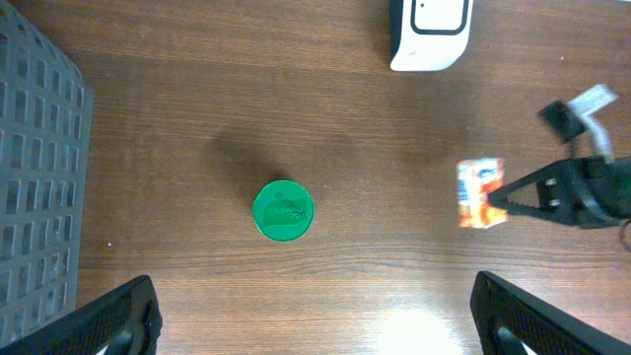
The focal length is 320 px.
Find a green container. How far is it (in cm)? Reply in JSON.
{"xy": [283, 208], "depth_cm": 34.0}
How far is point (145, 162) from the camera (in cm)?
40.0
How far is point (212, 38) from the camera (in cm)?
41.8
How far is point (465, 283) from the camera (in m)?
0.456
